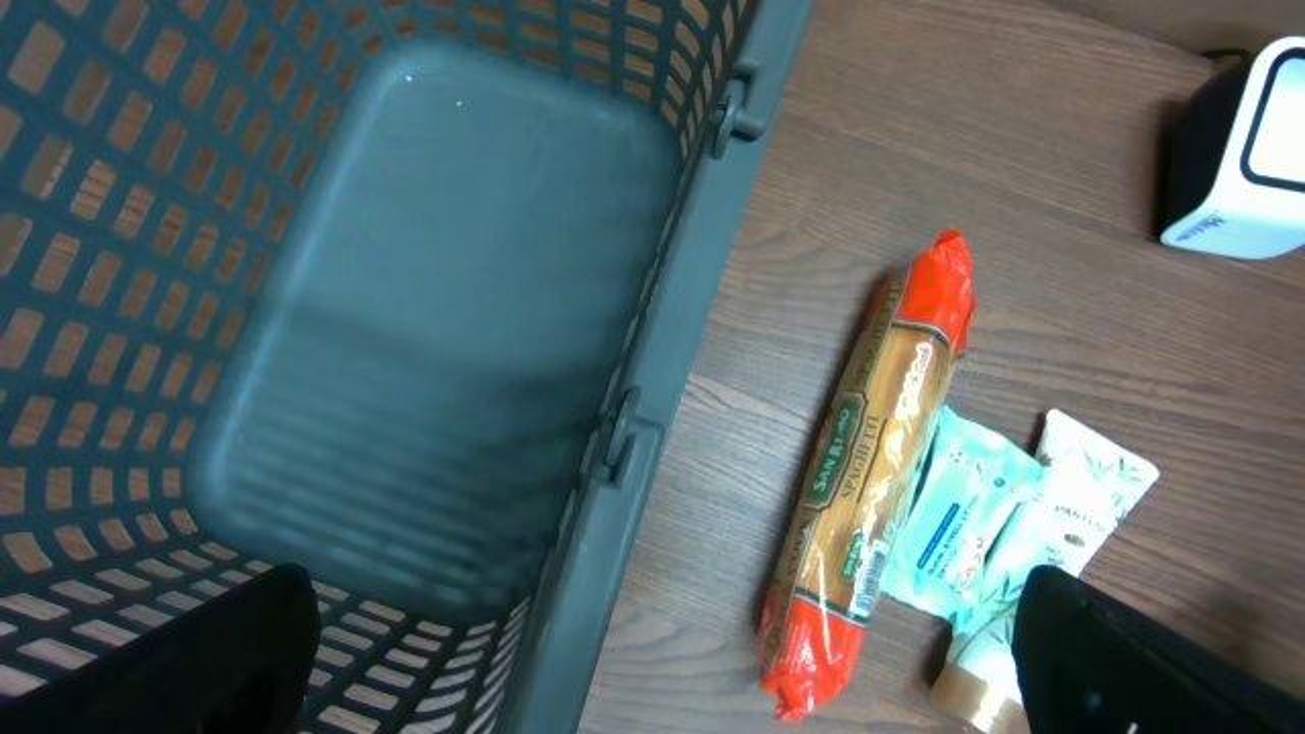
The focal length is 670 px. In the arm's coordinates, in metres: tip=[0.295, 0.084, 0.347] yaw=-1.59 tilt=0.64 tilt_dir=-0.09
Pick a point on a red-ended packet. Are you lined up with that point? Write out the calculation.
Red-ended packet: at (881, 414)
Going straight down, the gripper lands at: (634, 550)
Gap right in the picture ≈ 0.157 m
Gap up in the picture ≈ 0.062 m
Picture right, in the arm's axes = (cos(yaw), sin(yaw)) = (cos(-1.59), sin(-1.59)) = (-0.019, -1.000)
Picture up, in the arm's axes = (-sin(yaw), cos(yaw)) = (1.000, -0.019)
Move = gap right × picture right + gap up × picture up = 0.157 × (-0.019, -1.000) + 0.062 × (1.000, -0.019) = (0.059, -0.158) m
Goal = tip + move = (0.295, 0.084) + (0.059, -0.158) = (0.354, -0.074) m
Length of the move = √(0.059² + (-0.158)²) = 0.169 m
Lined up (within 0.02 m)? 0.169 ≥ 0.02, so no
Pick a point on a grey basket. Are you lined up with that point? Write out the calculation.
Grey basket: at (437, 174)
Going straight down, the gripper lands at: (634, 550)
Gap right in the picture ≈ -0.131 m
Gap up in the picture ≈ 0.224 m
Picture right, in the arm's axes = (cos(yaw), sin(yaw)) = (cos(-1.59), sin(-1.59)) = (-0.019, -1.000)
Picture up, in the arm's axes = (-sin(yaw), cos(yaw)) = (1.000, -0.019)
Move = gap right × picture right + gap up × picture up = -0.131 × (-0.019, -1.000) + 0.224 × (1.000, -0.019) = (0.226, 0.127) m
Goal = tip + move = (0.295, 0.084) + (0.226, 0.127) = (0.521, 0.211) m
Length of the move = √(0.226² + 0.127²) = 0.259 m
Lined up (within 0.02 m)? 0.259 ≥ 0.02, so no
